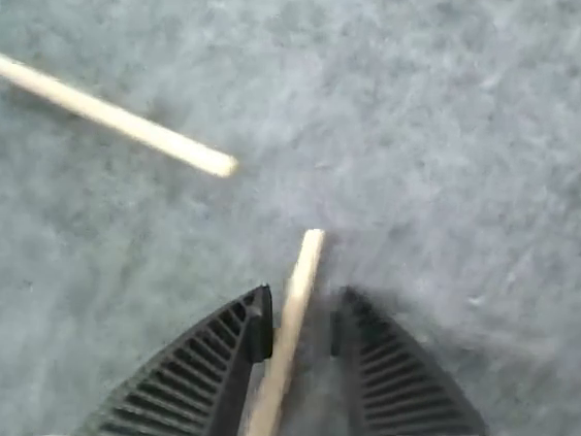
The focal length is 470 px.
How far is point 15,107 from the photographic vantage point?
178 millimetres

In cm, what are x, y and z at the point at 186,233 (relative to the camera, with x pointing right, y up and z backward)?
(-3.3, -0.5, -14.9)

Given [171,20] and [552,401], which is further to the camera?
[171,20]

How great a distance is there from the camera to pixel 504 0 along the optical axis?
144 millimetres

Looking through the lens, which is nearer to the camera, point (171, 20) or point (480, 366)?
point (480, 366)

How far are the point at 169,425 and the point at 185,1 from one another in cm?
14.5

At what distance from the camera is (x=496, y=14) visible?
14.3cm

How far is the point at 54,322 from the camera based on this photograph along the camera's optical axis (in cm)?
15.3

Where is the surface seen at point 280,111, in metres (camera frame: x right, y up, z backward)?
(-0.003, 0.034, -0.150)

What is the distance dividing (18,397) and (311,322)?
99 millimetres

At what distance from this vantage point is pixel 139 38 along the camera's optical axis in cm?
17.1

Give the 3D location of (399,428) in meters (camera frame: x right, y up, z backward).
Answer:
(0.019, -0.037, -0.082)

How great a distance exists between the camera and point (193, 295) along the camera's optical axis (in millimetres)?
144

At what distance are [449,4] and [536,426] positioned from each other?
0.404ft

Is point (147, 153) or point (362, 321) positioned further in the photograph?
point (147, 153)

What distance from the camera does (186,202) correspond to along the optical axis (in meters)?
0.151

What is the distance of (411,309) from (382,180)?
0.124 feet

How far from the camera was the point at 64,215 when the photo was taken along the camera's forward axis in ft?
0.530

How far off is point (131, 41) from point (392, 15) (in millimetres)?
93

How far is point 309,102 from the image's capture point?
0.487 ft

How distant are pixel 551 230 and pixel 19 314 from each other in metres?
0.166
